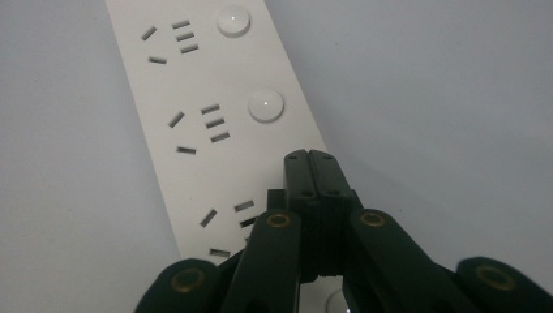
Along the camera's viewing axis, the power strip at x=215, y=124 is 11 cm out.
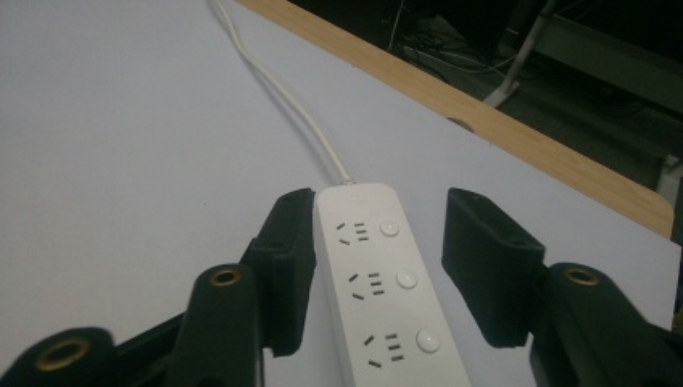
Along the camera's viewing axis, the white plastic three-socket power strip at x=387, y=282 is 23 cm out.
